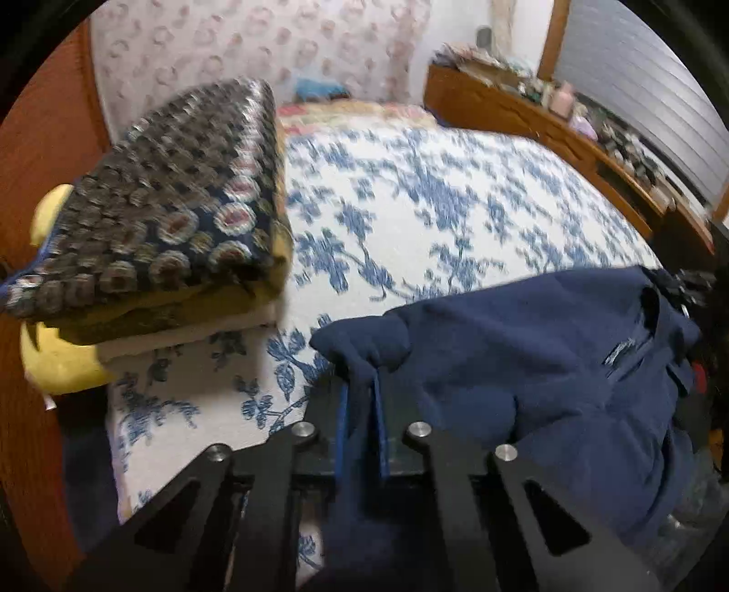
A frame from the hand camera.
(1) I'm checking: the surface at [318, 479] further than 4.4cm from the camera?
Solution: yes
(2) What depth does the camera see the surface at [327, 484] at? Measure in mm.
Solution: 64mm, roughly.
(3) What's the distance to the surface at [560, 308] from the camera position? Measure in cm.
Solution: The surface at [560, 308] sits about 15.5cm away.
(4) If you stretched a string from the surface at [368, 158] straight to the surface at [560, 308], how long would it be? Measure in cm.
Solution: Roughly 22.9cm.
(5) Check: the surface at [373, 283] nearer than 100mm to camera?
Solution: no
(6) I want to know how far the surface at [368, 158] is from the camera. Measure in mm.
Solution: About 266mm from the camera.
